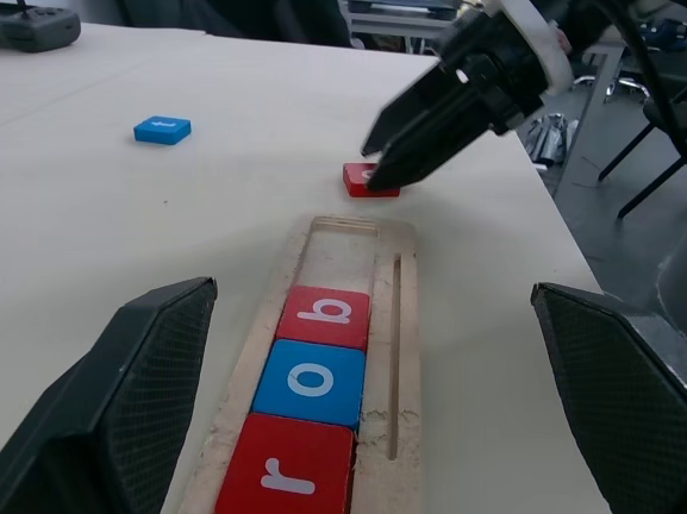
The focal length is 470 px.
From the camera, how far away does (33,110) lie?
15.94 inches

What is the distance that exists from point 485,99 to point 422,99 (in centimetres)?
6.6

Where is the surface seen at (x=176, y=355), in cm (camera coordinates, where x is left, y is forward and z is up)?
(2.8, 8.0, -1.7)

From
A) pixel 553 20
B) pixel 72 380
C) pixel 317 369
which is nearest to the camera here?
pixel 72 380

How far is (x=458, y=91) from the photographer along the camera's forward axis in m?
0.243

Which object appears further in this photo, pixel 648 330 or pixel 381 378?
pixel 381 378

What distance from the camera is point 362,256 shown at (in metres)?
0.244

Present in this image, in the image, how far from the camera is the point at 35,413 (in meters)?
0.057

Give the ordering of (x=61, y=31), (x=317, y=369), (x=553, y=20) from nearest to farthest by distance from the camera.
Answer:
(x=317, y=369) < (x=553, y=20) < (x=61, y=31)

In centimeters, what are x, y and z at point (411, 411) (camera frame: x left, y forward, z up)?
(-2.2, 15.5, -5.1)

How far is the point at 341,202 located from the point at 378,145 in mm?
54

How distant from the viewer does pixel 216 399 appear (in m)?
0.164

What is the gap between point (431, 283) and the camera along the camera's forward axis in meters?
0.239

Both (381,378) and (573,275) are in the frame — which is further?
(573,275)

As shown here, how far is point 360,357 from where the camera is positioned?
6.71 inches

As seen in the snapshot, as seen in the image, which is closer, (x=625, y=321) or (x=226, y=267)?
(x=625, y=321)

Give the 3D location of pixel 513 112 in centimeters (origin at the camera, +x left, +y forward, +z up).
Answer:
(-8.7, 24.1, 7.4)

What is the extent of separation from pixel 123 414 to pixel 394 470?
0.095m

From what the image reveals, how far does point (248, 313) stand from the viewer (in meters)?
0.207

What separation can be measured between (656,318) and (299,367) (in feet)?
0.378

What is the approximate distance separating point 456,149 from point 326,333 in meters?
0.136

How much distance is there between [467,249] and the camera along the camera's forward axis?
27.0 cm
